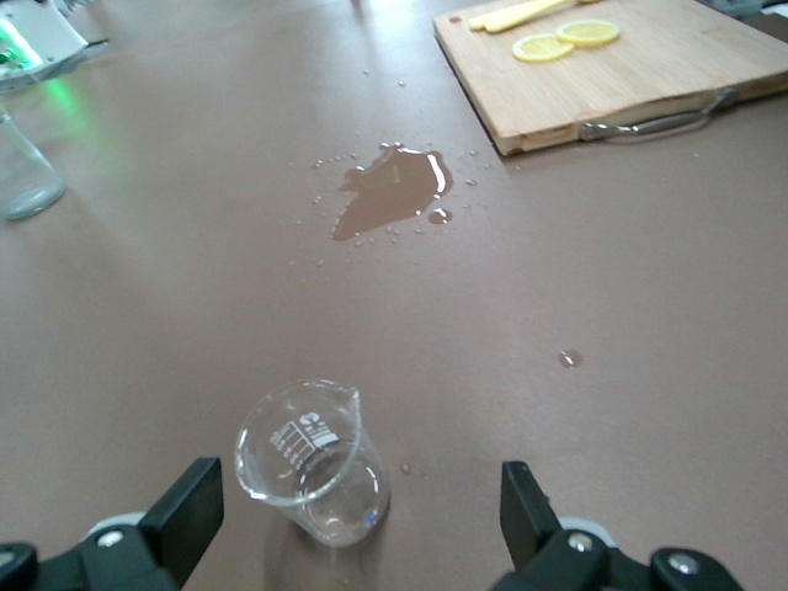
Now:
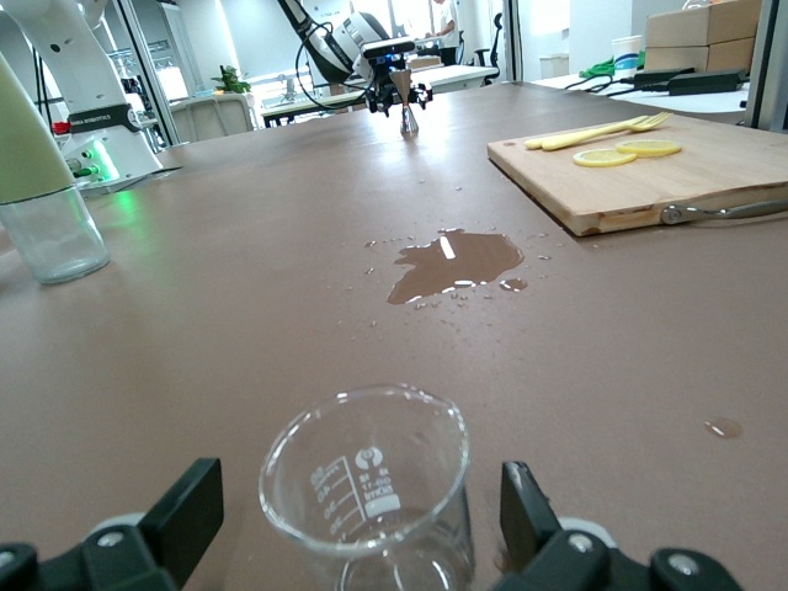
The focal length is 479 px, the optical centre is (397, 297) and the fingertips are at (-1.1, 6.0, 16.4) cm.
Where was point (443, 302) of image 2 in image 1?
[380, 238]
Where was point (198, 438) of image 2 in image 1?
[179, 404]
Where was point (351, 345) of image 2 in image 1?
[302, 289]
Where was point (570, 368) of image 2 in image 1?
[474, 308]
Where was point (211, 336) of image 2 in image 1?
[181, 281]
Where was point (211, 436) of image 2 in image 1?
[190, 401]
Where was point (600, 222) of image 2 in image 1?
[522, 142]
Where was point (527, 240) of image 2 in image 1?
[458, 160]
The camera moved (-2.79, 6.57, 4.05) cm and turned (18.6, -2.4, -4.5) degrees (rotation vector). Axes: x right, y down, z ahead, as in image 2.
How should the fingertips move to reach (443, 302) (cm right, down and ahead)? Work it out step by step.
Same point in image 1: (380, 238)
Lens distortion: small
Without the rotation = (380, 238) rotated by (-18.6, 2.4, 4.5) degrees = (399, 395)
Shift in y = 395 − 302 = 93 px
Pixels from centre = 395 − 297 = 98 px
Depth = (focal length × move down − pixels from centre × move ahead) / shift = (479 × 6.57 − 98 × 4.05) / 93 = (3147.03 − 396.9) / 93 = 2750.13 / 93 = 29.6 cm
Right of the camera = (x − centre x) × depth / focal length = (443 − 397) × 29.6 / 479 = 2.8 cm
Down from the camera = (y − centre y) × depth / focal length = (302 − 297) × 29.6 / 479 = 0.3 cm
From the fingertips = (right, down, depth) − fingertips = (2.8, 0.3, 29.6) − (-1.1, 6.0, 16.4) = (3.9, -5.7, 13.2) cm
Would closing now pinch that exact spot? no
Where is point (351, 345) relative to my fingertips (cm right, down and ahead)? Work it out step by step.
Same point in image 1: (302, 289)
Lens distortion: small
Without the rotation = (302, 289) rotated by (-18.6, 2.4, 4.5) degrees = (314, 441)
Shift in y = 441 − 345 = 96 px
Pixels from centre = 441 − 297 = 144 px
Depth = (focal length × move down − pixels from centre × move ahead) / shift = (479 × 6.57 − 144 × 4.05) / 96 = (3147.03 − 583.2) / 96 = 2563.83 / 96 = 26.7 cm
Right of the camera = (x − centre x) × depth / focal length = (351 − 397) × 26.7 / 479 = -2.6 cm
Down from the camera = (y − centre y) × depth / focal length = (345 − 297) × 26.7 / 479 = 2.7 cm
From the fingertips = (right, down, depth) − fingertips = (-2.6, 2.7, 26.7) − (-1.1, 6.0, 16.4) = (-1.5, -3.3, 10.3) cm
Would closing now pinch that exact spot? no
